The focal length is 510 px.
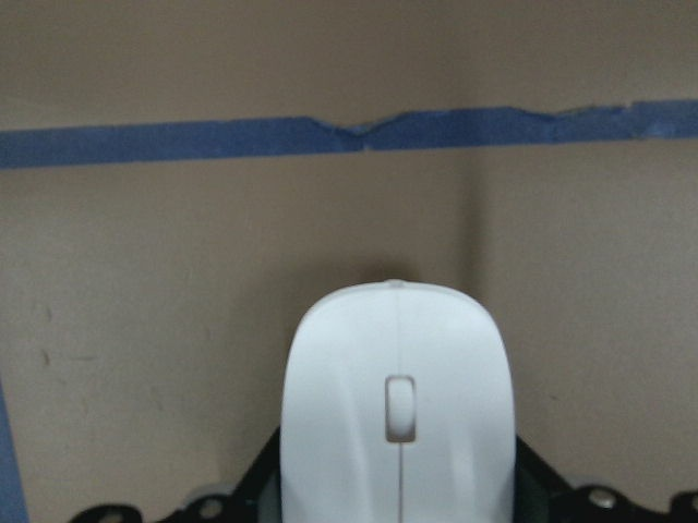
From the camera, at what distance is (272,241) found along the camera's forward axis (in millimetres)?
145

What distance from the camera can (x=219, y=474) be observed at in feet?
0.53

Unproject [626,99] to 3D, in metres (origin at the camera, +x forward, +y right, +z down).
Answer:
(0.139, 0.076, -0.045)

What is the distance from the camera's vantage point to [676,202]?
0.15m

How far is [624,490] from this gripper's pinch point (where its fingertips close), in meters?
0.08

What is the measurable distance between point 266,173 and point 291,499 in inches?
3.35

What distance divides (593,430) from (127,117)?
0.17m

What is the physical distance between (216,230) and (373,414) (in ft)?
0.22

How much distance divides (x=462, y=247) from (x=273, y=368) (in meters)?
0.07

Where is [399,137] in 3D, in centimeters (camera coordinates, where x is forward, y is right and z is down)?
(13.9, 1.3, -3.4)

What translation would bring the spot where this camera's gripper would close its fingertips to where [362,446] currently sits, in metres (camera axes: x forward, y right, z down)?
(-0.035, -0.009, -0.012)

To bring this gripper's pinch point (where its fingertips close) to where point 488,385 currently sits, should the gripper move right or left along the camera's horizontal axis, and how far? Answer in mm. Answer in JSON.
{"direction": "right", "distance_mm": 22}

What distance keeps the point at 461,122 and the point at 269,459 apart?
0.10m

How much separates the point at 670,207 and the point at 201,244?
13.5cm

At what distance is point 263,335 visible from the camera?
5.95 inches

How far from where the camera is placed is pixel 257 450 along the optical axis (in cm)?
15.9

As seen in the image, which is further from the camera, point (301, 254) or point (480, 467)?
point (301, 254)

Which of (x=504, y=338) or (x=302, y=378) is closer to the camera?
(x=302, y=378)

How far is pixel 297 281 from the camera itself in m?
0.15

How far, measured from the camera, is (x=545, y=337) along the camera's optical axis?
0.15 m

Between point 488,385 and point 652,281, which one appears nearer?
point 488,385

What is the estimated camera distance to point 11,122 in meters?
0.14

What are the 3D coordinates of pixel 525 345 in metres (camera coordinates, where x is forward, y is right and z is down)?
(0.154, 0.053, 0.026)

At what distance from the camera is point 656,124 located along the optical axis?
0.463 ft
